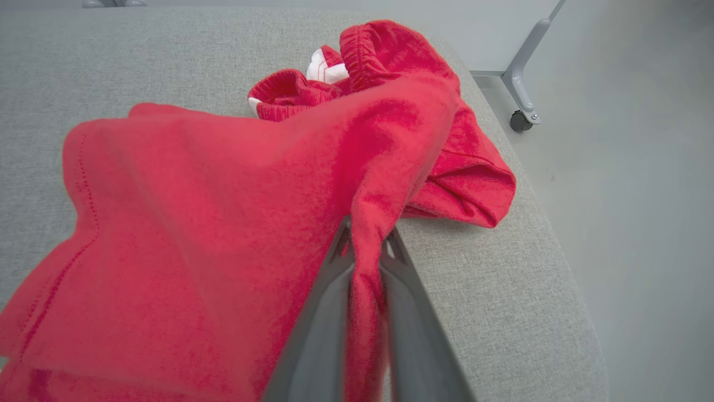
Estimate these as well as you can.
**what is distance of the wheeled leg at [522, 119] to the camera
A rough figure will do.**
84 centimeters.

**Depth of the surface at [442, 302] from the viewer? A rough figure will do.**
18 centimeters.

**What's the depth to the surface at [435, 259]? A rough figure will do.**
19 centimeters.

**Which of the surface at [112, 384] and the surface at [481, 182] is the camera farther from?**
The surface at [481, 182].

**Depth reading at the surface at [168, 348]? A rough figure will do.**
13 centimeters.

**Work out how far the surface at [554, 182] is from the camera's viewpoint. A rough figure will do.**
79 centimeters.

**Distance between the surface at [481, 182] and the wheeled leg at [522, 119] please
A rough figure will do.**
82 centimeters.

